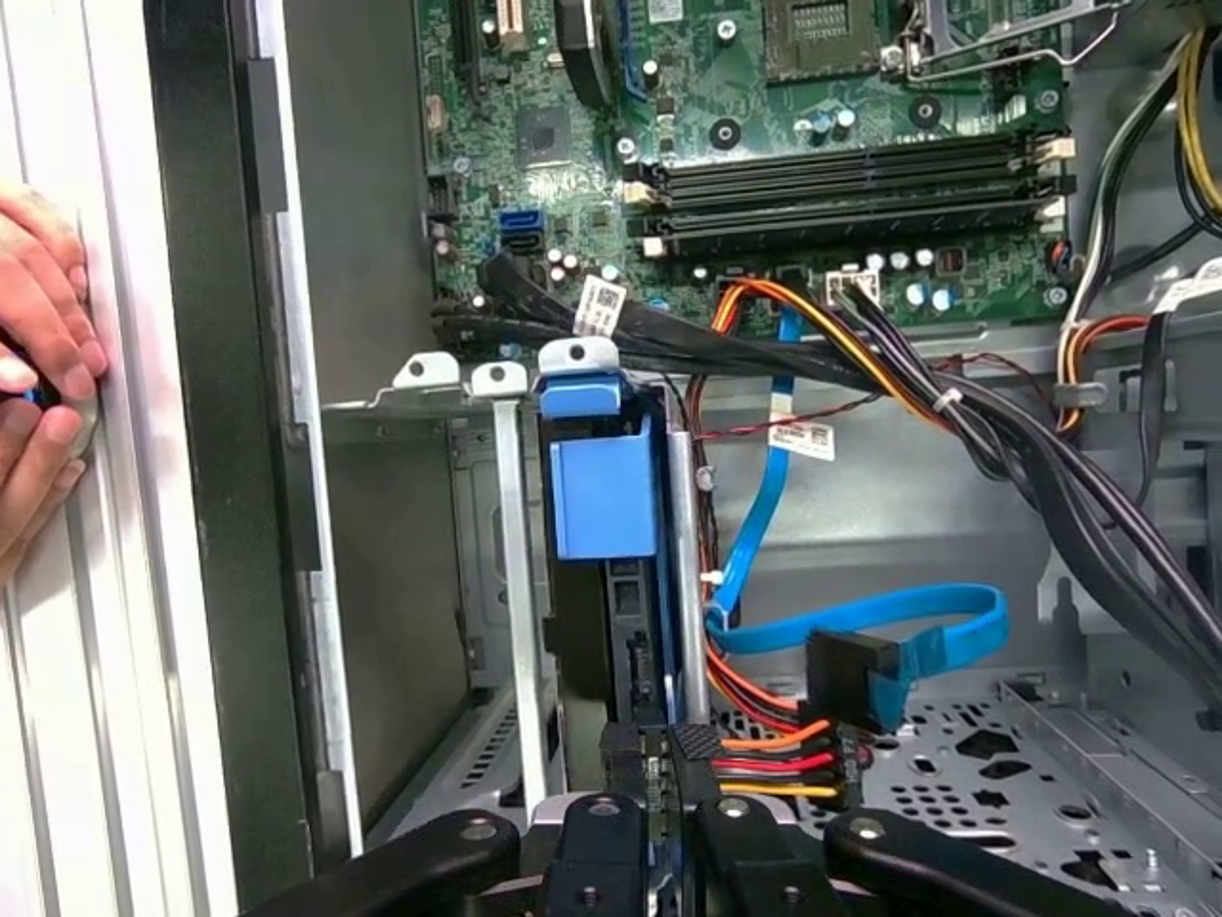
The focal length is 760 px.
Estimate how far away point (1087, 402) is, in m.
0.26
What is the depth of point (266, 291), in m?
0.16
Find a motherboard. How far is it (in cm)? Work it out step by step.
Position in the image: (669, 148)
Opposite edges: (428, 162), (1068, 162)
Apparent size = 1068 - 428 = 640 px
Physical size ≈ 24.1 cm
Distance = focal length * physical size / apparent size = 760 * 24.1 / 640 = 28.6 cm
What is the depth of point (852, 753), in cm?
17.3
